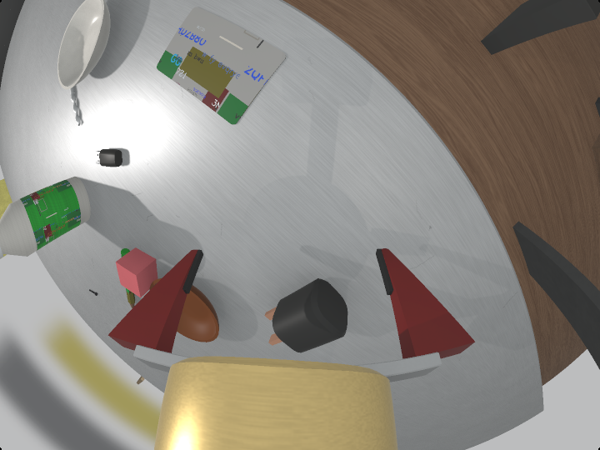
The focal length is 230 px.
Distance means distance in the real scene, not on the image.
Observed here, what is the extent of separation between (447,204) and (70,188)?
0.344 meters

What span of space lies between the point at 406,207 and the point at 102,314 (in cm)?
49.2

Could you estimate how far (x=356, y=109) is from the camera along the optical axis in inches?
4.51

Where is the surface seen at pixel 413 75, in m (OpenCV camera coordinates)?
(0.478, -0.629, 0.755)

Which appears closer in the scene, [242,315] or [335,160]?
[335,160]

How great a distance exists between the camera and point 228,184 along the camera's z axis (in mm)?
147

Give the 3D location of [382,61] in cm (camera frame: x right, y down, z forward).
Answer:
(34.6, -68.3, 75.8)

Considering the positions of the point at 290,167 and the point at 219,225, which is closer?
the point at 290,167

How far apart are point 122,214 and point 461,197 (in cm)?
28.0

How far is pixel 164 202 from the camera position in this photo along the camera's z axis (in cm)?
16.3

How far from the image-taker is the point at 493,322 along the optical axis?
5.96 inches

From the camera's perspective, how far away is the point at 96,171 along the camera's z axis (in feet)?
0.549

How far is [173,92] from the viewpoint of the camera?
127 millimetres

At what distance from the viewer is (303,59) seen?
10.8cm

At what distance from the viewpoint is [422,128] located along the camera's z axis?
0.364ft

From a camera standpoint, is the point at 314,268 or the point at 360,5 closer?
the point at 314,268

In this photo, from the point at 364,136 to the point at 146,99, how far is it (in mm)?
160

